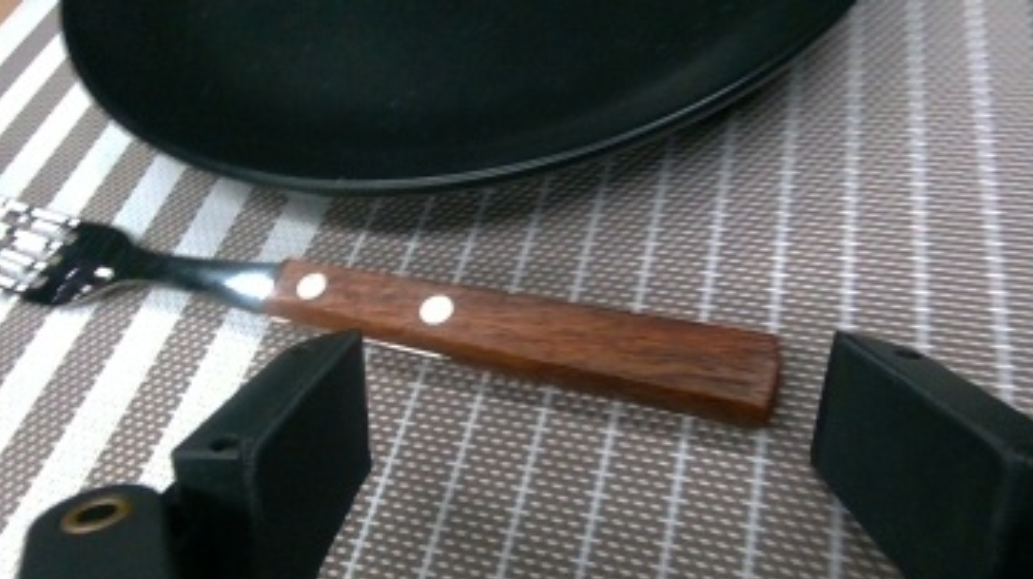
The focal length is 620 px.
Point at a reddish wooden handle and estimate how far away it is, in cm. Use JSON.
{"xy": [689, 366], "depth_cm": 10.3}
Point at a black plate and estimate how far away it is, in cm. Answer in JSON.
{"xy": [380, 95], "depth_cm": 14.8}
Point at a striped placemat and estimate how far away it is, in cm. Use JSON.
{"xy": [592, 540], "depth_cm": 10.2}
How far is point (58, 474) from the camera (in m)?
0.123
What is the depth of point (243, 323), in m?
0.134
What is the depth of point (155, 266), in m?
0.142
